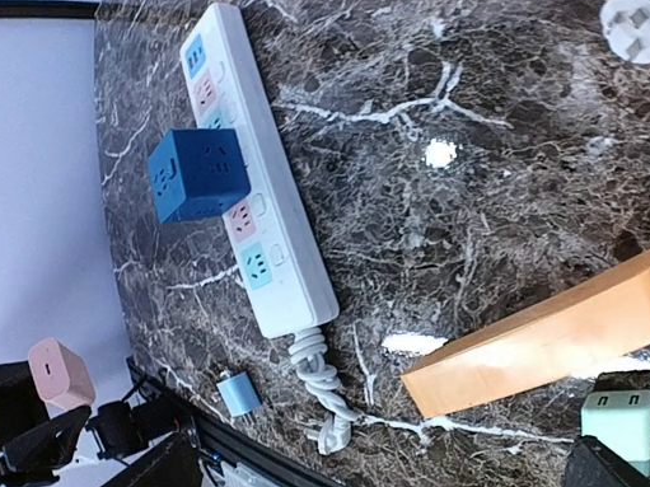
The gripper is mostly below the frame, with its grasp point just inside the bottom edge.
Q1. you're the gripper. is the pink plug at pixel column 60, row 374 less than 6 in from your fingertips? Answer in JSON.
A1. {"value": false}

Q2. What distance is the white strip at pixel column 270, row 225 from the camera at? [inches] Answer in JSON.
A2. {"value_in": 12.9}

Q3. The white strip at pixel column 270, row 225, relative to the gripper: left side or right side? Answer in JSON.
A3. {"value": "left"}

